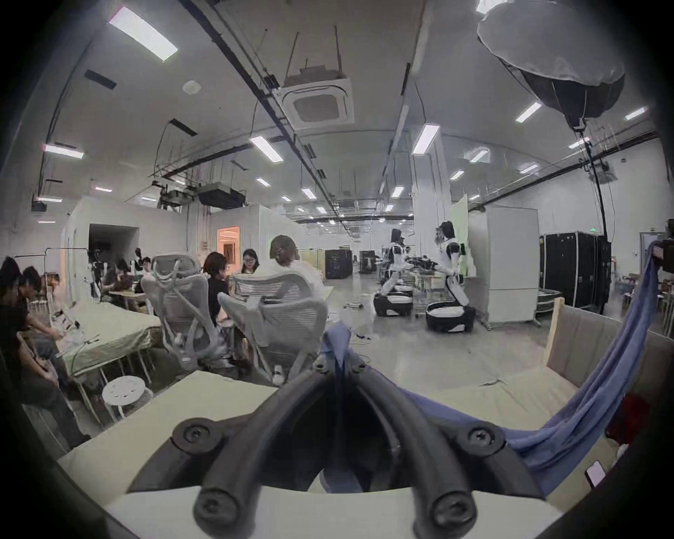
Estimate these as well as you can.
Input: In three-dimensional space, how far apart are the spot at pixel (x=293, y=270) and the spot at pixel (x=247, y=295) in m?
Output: 0.207
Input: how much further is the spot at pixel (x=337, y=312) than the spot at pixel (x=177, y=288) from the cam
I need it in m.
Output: 2.772
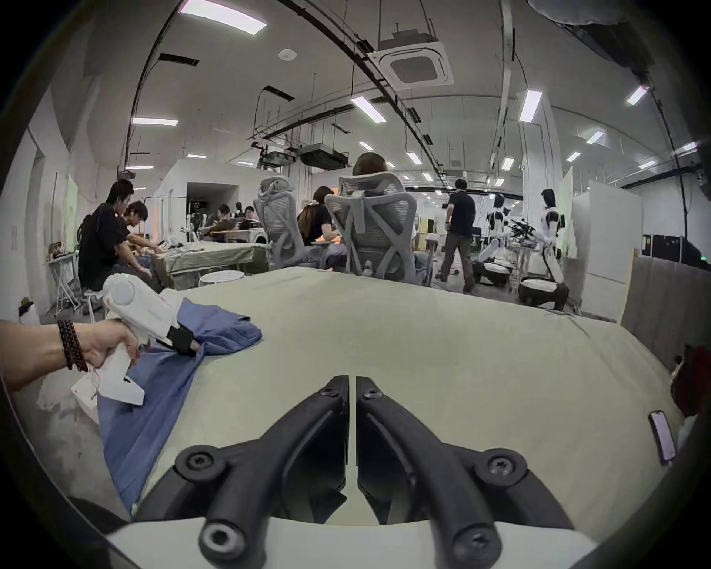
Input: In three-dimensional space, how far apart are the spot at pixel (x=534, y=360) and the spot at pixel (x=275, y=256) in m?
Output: 1.642
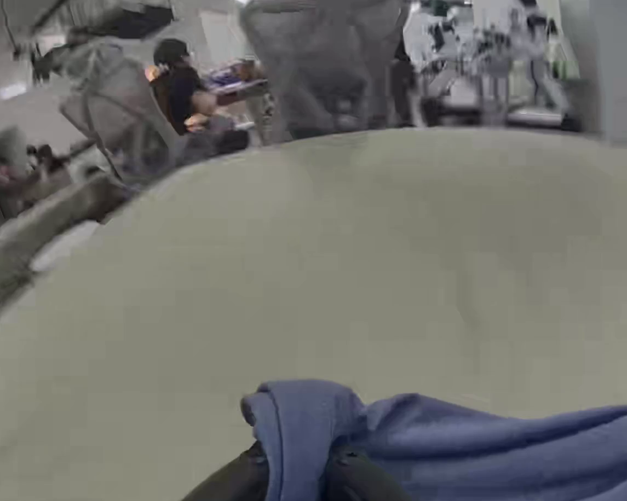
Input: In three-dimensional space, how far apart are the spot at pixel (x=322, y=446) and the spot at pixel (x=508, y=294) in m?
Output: 0.219
